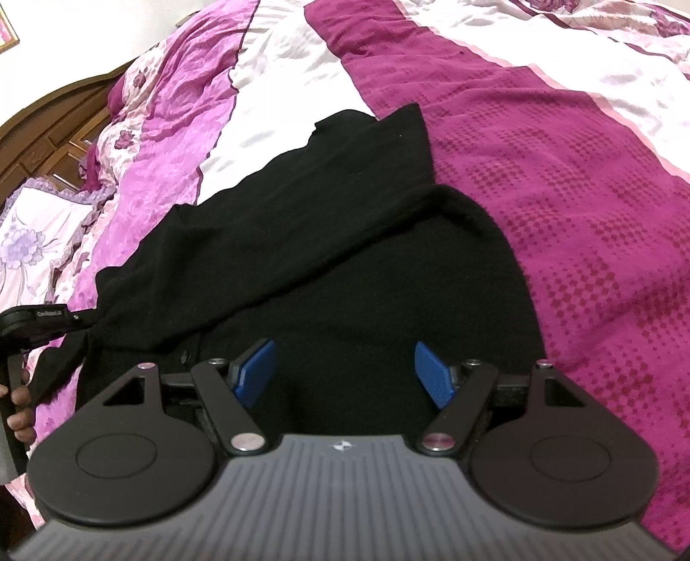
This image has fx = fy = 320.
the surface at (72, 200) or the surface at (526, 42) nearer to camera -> the surface at (526, 42)
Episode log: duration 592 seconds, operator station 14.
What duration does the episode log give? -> The log gives a duration of 592 seconds.
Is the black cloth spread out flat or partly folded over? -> The black cloth is partly folded over on itself.
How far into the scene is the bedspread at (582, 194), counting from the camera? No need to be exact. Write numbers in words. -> seventeen centimetres
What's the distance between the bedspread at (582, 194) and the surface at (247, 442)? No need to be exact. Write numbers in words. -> twenty-two centimetres
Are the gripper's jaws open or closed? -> The gripper is open, with a gap between its two blue-tipped fingers.
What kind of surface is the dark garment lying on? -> A bed with a patterned cover
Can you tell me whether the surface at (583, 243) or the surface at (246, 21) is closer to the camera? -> the surface at (583, 243)
